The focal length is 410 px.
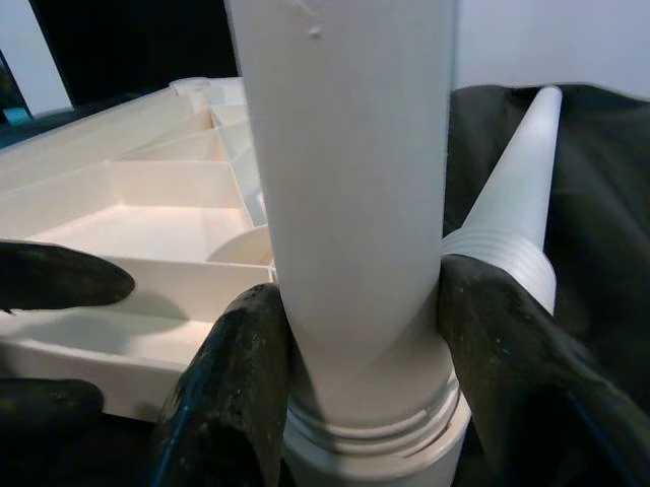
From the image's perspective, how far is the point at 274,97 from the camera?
0.216ft

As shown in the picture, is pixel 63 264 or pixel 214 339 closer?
pixel 214 339

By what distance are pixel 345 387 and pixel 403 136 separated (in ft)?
0.177

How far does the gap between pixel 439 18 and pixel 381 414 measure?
0.078 meters

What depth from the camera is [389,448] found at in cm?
9.0

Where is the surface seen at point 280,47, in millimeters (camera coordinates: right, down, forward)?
(-7, -29, 62)

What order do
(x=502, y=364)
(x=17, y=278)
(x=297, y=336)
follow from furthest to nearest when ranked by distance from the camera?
(x=17, y=278) > (x=297, y=336) > (x=502, y=364)

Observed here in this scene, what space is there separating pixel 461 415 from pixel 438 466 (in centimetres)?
1.2

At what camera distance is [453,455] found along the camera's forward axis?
92 mm

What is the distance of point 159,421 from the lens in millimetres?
58

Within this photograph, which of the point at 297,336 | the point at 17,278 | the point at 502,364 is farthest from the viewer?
the point at 17,278

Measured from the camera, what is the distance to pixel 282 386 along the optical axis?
80mm

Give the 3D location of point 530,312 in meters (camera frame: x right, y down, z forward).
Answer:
(0.034, 0.012, 0.067)

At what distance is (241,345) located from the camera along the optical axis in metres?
0.069

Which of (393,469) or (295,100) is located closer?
(295,100)

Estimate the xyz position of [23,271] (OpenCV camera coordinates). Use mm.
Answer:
(-105, 11, 142)

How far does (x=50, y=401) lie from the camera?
0.122 m

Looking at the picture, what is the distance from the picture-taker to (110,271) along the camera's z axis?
0.520 ft

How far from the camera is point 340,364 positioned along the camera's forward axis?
86mm

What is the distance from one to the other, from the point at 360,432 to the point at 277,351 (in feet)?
0.101

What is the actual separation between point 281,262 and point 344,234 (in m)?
0.015

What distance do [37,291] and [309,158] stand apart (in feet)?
0.429

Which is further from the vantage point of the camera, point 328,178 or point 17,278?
point 17,278
